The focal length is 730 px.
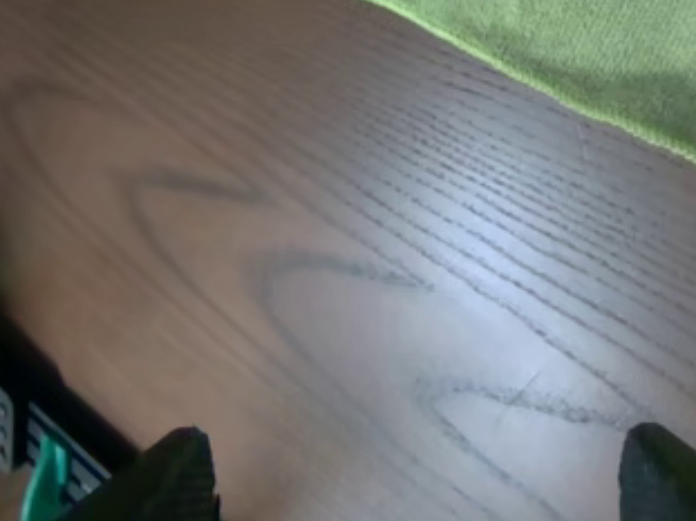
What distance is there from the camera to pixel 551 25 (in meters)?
0.230

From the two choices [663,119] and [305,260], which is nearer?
[663,119]

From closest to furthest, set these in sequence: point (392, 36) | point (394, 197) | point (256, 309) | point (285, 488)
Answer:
point (392, 36) → point (394, 197) → point (256, 309) → point (285, 488)

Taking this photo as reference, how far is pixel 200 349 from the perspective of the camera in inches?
15.59

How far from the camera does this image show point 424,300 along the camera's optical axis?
0.296 meters

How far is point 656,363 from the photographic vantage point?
0.797 feet

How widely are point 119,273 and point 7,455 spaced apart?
0.173 m

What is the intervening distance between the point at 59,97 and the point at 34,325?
167mm

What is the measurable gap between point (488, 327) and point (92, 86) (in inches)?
9.66

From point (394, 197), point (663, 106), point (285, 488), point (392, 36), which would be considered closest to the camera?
point (663, 106)

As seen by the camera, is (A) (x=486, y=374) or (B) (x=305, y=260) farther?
(B) (x=305, y=260)

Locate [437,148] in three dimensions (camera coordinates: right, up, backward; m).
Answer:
(0.034, 0.042, -0.271)

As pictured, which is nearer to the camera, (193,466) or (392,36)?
(193,466)

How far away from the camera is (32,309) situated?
0.492 metres

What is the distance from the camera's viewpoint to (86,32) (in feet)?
1.236

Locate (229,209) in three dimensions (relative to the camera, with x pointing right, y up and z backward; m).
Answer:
(-0.055, 0.025, -0.350)

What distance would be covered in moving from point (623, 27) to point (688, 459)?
174 millimetres

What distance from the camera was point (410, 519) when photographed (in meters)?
0.338

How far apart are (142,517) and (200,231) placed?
297mm

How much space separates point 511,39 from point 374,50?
58 mm

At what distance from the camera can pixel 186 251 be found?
378 mm

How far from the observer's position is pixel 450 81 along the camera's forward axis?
259 millimetres

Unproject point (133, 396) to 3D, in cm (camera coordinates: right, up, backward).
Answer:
(-12.6, -8.0, -44.9)
